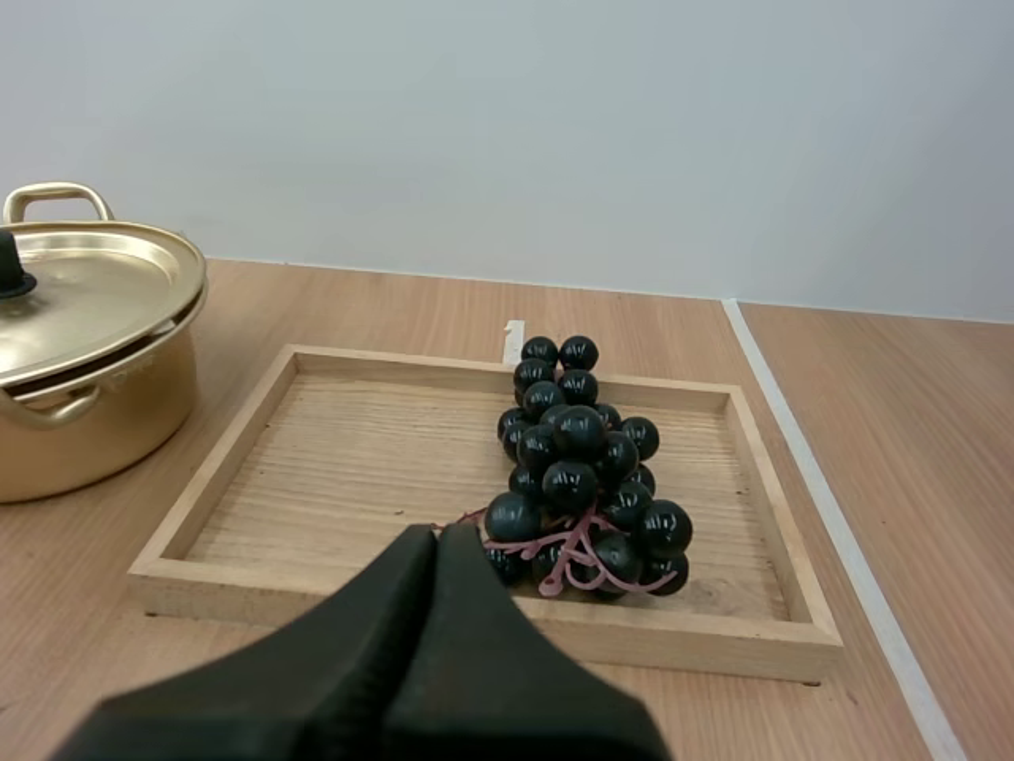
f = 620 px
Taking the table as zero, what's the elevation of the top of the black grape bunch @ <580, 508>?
About 0.070 m.
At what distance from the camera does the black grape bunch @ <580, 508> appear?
About 0.228 m.
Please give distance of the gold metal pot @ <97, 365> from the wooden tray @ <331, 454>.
About 0.106 m.
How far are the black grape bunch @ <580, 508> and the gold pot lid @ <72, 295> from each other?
About 0.251 m.
